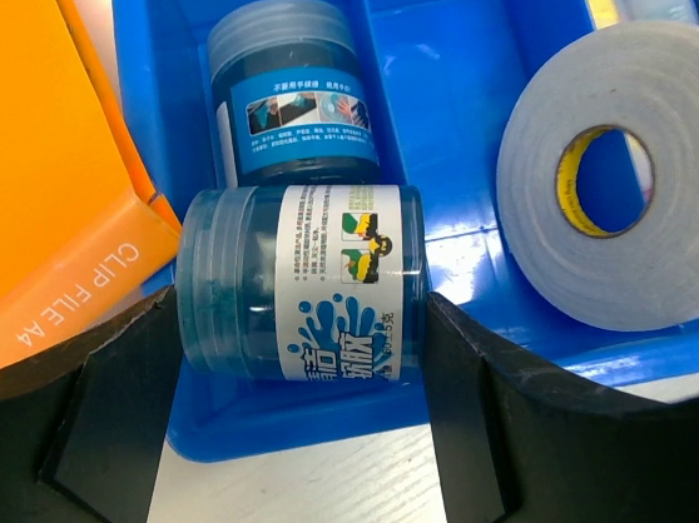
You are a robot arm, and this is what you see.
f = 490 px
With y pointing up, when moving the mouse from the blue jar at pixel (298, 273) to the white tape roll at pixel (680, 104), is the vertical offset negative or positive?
positive

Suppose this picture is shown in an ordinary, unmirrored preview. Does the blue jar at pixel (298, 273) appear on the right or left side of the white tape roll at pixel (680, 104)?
left

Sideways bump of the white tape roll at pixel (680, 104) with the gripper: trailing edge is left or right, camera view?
left

